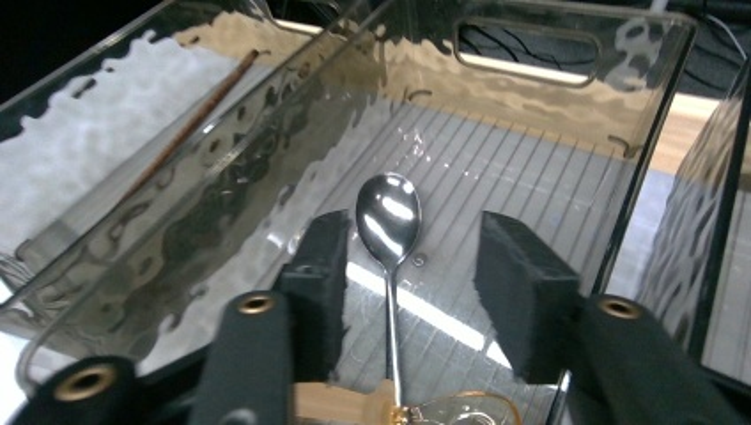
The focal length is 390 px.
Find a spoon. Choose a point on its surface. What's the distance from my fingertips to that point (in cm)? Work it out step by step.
Where the fingertips would meet: at (405, 235), depth ≈ 11.2 cm
Spoon: at (387, 215), depth ≈ 20.0 cm
Forward = object depth - fingertip depth = 20.0 - 11.2 = 8.8 cm
Right of the fingertips ≈ -0.3 cm
Down from the fingertips ≈ -0.5 cm
Distance = sqrt(forward^2 + right^2 + down^2) = sqrt(8.8^2 + (-0.3)^2 + (-0.5)^2) = 8.8 cm
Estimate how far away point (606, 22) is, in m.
0.186
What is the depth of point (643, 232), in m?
0.192
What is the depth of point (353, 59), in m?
0.223
